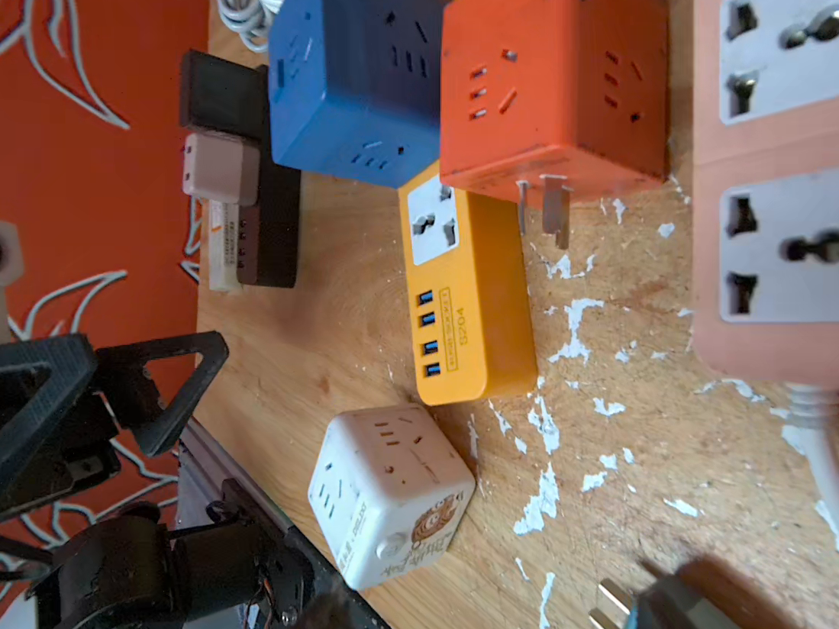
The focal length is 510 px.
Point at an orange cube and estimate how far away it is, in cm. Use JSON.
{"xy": [553, 62], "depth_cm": 14.6}
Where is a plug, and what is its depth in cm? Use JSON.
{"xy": [391, 488], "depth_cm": 22.3}
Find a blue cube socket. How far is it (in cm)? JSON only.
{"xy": [360, 27], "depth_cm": 18.7}
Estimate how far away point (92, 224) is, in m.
0.60
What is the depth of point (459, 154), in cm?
17.5
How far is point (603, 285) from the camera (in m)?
0.20
